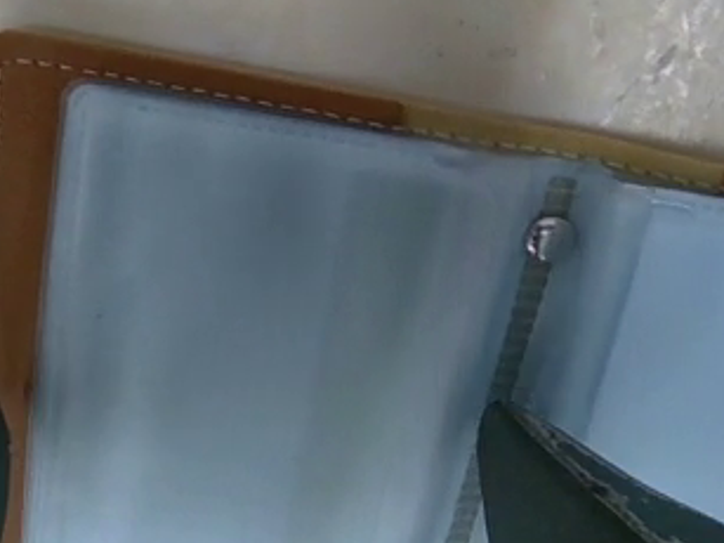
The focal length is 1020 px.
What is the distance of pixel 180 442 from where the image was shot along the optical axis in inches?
5.95

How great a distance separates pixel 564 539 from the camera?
0.112 m

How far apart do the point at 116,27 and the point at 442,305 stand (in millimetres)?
59

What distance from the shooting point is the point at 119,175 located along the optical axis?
13.8 centimetres

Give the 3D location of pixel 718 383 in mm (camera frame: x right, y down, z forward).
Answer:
(49, 16, 147)

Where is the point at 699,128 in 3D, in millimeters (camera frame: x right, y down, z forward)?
(46, -19, 143)

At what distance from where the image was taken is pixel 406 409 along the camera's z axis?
15.0 cm

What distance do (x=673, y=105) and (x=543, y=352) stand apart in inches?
1.50

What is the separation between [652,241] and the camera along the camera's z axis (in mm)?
140

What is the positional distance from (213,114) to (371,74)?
2.2 cm

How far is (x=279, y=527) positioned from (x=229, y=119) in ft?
0.207

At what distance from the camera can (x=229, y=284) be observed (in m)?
0.143

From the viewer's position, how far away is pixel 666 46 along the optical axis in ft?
0.458

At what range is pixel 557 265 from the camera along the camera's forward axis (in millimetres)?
144

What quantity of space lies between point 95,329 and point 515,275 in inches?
2.37

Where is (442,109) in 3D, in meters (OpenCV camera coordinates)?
(0.011, -0.022, 0.141)

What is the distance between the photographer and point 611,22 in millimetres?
138

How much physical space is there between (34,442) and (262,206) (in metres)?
0.053
